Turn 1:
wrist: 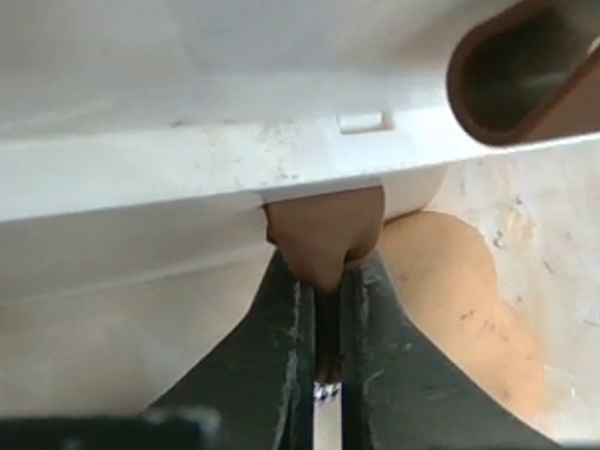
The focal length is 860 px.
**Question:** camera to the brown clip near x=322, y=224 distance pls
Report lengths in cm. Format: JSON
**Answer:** {"answer_cm": 12.0}

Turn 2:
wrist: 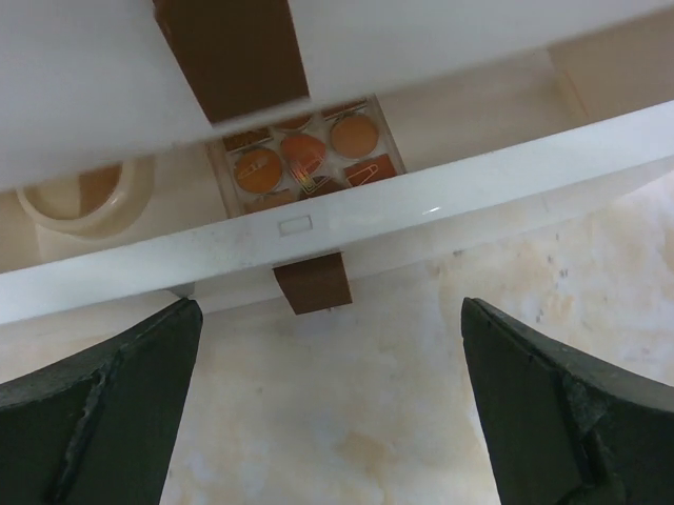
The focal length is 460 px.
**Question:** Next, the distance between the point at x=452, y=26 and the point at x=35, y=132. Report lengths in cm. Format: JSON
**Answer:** {"answer_cm": 10.0}

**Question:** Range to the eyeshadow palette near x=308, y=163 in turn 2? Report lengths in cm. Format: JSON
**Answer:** {"answer_cm": 15.2}

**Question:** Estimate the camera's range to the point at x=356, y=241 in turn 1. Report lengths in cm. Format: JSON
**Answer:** {"answer_cm": 12.4}

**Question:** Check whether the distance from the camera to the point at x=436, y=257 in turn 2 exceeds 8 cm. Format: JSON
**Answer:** {"answer": true}

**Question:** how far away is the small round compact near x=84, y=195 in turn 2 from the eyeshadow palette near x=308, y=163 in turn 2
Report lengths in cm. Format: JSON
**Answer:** {"answer_cm": 9.2}

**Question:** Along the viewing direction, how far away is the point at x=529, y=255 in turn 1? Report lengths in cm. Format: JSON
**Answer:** {"answer_cm": 22.8}

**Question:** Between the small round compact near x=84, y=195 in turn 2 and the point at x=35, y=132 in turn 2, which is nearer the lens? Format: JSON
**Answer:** {"answer": "point at x=35, y=132 in turn 2"}

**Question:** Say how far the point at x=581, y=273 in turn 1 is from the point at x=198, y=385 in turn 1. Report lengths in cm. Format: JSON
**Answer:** {"answer_cm": 17.2}

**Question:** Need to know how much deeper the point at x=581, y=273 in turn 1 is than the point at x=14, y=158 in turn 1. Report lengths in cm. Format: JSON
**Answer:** {"answer_cm": 14.7}

